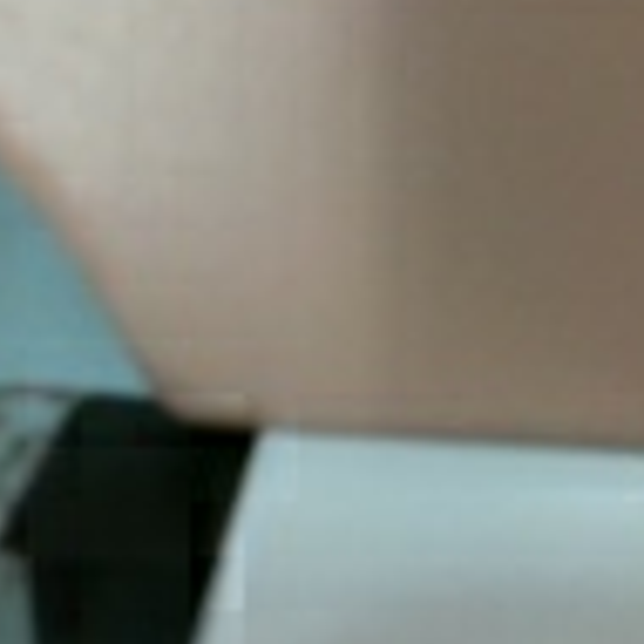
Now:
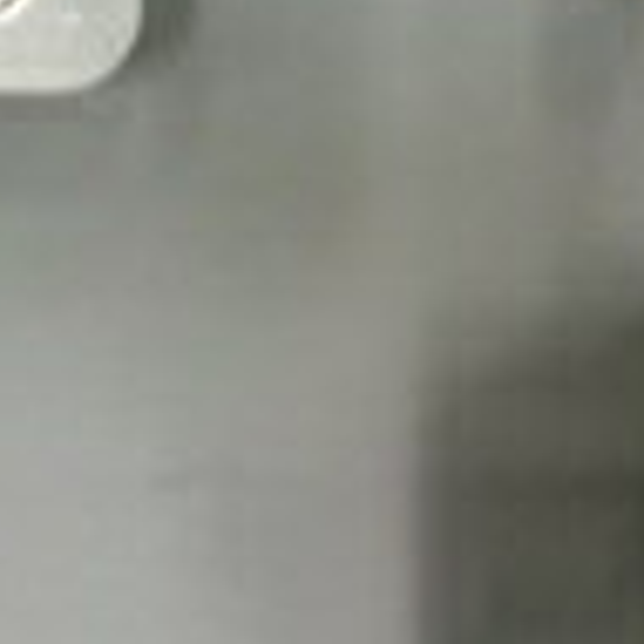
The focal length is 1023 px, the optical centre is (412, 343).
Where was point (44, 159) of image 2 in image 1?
out of view
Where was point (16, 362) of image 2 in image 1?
out of view
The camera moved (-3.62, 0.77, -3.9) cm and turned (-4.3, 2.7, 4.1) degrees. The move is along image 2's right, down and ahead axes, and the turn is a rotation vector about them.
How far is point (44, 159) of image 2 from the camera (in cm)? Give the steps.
In image 1: out of view, so can't triangulate
Estimated depth ~ 24.7 cm
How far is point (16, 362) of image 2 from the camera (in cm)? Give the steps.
In image 1: out of view, so can't triangulate
Estimated depth ~ 26.6 cm
